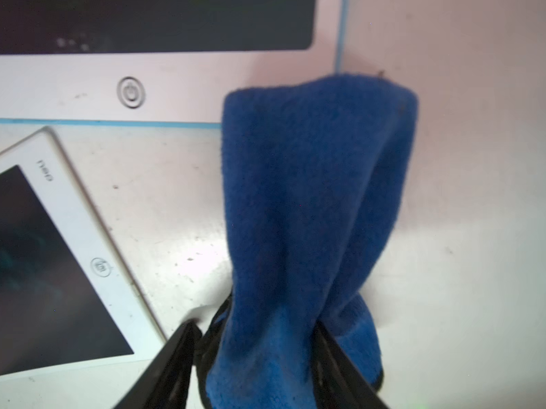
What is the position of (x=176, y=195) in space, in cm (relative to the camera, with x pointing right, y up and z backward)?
(-5.4, 0.5, -12.5)

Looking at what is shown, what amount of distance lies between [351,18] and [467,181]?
88 mm

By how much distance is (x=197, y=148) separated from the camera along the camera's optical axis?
4.54 inches

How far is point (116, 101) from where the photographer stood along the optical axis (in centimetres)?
10.8

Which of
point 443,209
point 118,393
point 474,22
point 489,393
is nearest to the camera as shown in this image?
point 474,22

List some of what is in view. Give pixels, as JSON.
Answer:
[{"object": "blue cloth", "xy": [312, 198]}]

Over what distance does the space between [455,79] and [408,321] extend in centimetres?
12.3

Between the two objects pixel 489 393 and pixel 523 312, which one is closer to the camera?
pixel 523 312

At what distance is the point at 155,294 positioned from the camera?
0.149 m

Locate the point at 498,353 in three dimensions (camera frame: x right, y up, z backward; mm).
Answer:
(136, -84, -149)

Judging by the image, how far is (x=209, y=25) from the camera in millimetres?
96

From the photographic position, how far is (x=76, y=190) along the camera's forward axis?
12.6 centimetres

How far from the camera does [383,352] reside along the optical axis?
6.08 inches

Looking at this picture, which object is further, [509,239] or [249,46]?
[509,239]

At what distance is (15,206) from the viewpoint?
13.2 cm

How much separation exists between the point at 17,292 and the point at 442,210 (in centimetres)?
27.9

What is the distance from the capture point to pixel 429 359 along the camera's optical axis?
0.505ft

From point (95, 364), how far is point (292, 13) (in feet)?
0.852
